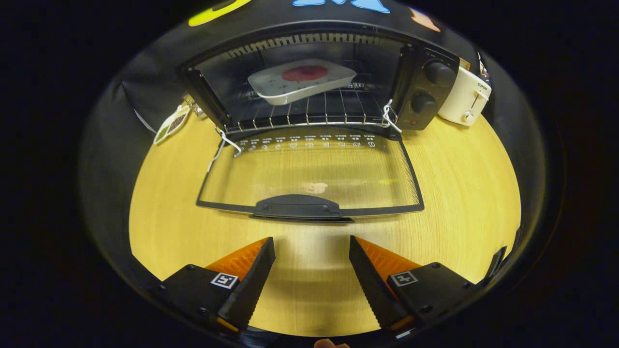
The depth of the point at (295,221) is 16.5 centimeters.
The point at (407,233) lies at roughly 14.6 centimeters from the camera.
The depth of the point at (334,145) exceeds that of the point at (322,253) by 7.1 centimeters.
